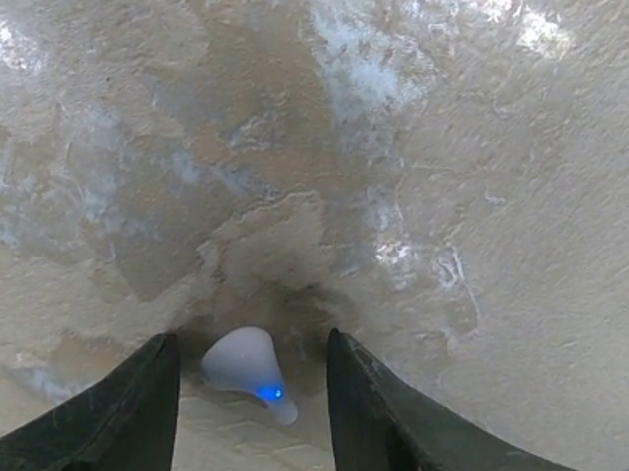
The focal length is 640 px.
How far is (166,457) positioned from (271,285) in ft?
0.143

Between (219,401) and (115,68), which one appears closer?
(115,68)

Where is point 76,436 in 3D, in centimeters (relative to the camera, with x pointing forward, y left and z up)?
(8.0, 3.1, -2.7)

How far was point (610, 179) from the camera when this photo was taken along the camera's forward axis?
139mm

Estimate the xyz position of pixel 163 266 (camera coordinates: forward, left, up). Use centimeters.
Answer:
(13.8, 3.4, -0.7)

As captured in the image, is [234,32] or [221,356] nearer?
[234,32]

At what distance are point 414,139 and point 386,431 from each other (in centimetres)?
6.6

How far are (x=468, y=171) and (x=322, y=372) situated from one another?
0.059 meters

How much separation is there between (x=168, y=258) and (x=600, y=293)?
0.327 ft

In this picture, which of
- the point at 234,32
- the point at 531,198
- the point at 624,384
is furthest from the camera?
the point at 624,384

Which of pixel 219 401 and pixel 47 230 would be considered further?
pixel 219 401

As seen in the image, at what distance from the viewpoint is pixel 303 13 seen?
119 mm

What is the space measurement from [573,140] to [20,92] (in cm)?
11.1

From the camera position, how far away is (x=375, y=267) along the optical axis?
5.65 inches

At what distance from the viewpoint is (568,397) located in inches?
6.48

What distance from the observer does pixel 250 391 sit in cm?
15.2

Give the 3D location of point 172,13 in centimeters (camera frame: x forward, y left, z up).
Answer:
(11.7, 2.6, 4.1)

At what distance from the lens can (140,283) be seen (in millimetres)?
140

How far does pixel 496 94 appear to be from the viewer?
12.9 centimetres

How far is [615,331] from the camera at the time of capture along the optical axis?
0.157 meters

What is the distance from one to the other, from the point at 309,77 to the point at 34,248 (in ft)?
0.228

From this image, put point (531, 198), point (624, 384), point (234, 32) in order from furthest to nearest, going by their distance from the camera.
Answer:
point (624, 384) > point (531, 198) > point (234, 32)

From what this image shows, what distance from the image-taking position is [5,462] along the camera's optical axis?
0.068 meters
